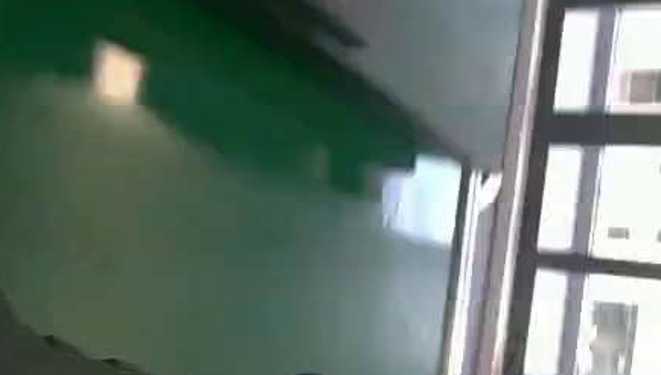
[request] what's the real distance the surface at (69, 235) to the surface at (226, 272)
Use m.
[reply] 0.118 m
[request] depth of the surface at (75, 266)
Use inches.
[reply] 13.0 in
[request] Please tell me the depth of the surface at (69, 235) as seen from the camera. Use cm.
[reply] 32.6 cm
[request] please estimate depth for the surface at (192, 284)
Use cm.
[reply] 39.8 cm
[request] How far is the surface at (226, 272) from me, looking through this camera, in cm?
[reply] 42.4 cm
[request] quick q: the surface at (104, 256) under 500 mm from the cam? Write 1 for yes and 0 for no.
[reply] 1
